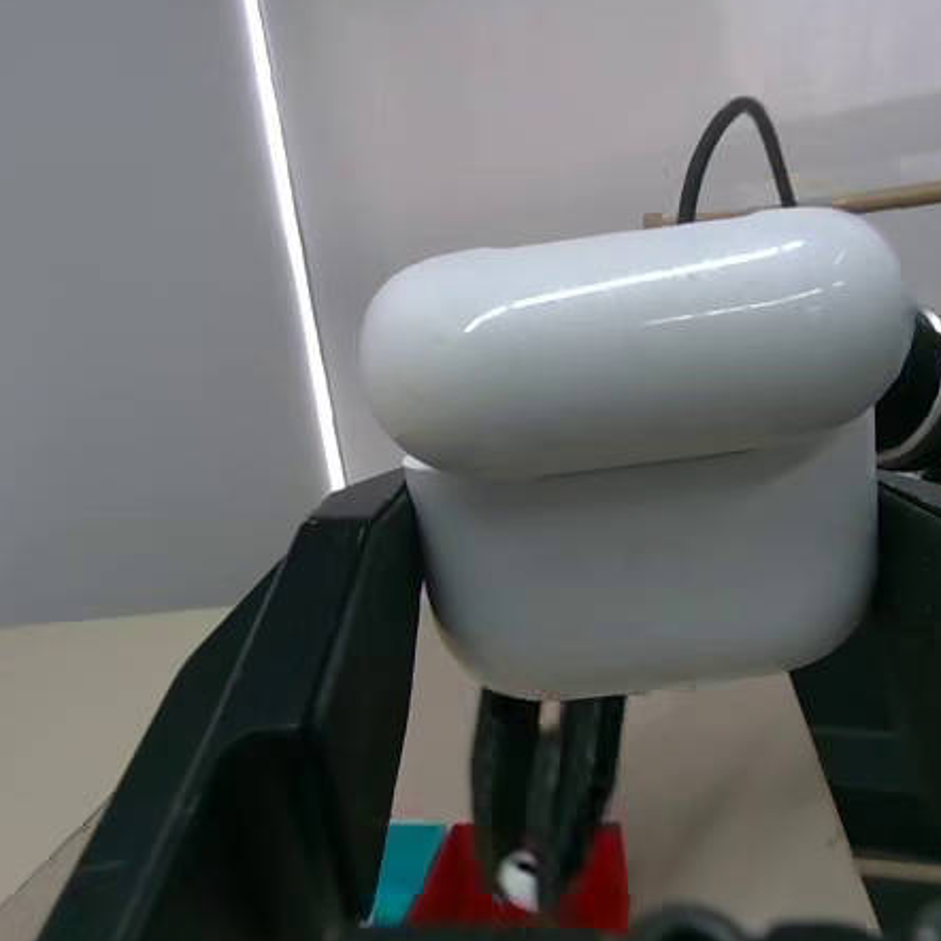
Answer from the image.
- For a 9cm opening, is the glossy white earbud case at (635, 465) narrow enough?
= Yes
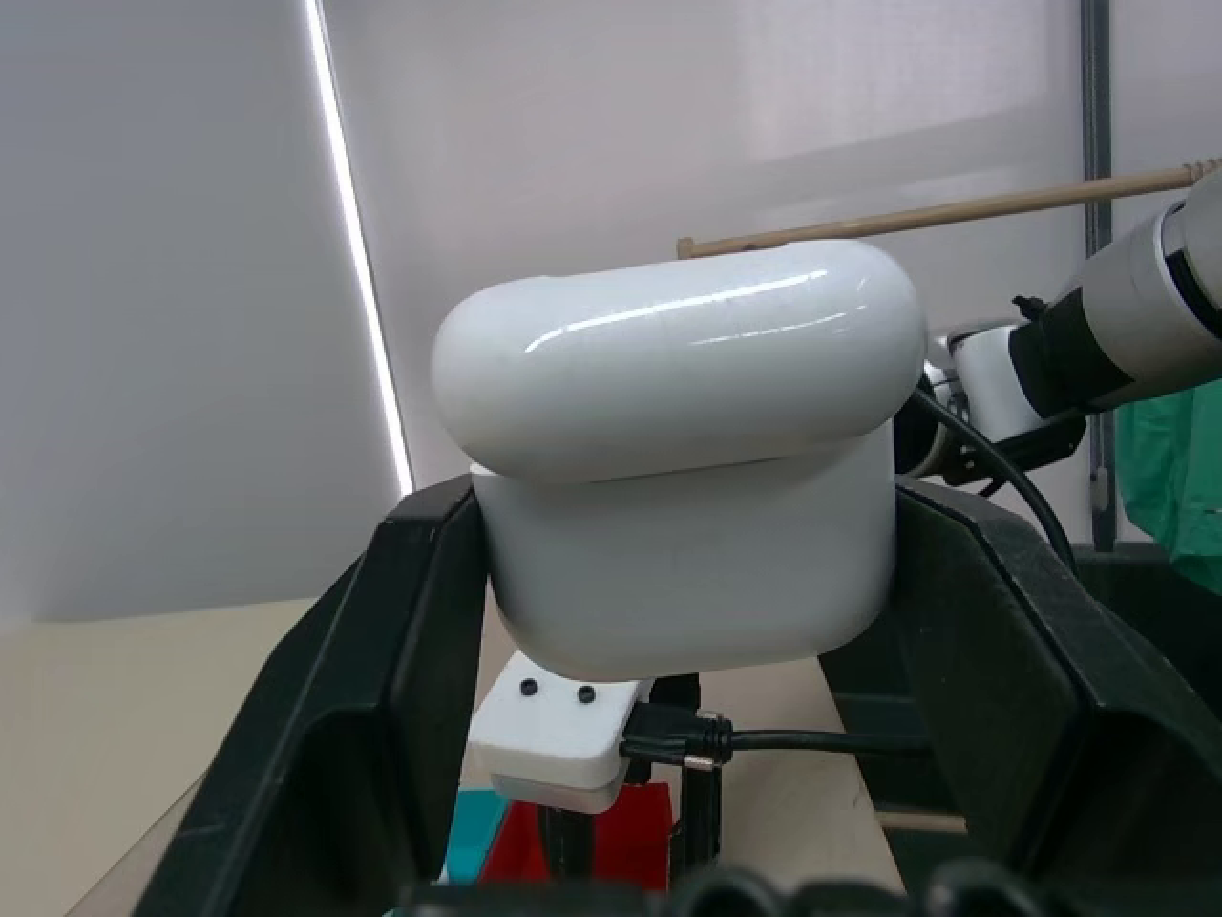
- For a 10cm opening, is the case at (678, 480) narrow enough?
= Yes
